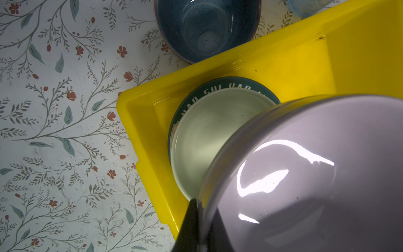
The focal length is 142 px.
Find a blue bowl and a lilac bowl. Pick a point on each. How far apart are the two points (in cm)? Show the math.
Blue bowl: pixel (207, 28), depth ≈ 24.6 cm
Lilac bowl: pixel (305, 174), depth ≈ 11.8 cm
Difference in the image plane ≈ 21.0 cm
Depth difference = 24.6 - 11.8 = 12.8 cm
Straight-line distance = sqrt(difference in the image plane^2 + depth difference^2) = sqrt(21.0^2 + 12.8^2) = 24.6 cm
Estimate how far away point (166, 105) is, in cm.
25.6
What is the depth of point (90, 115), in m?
0.258
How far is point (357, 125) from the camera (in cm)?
8.5
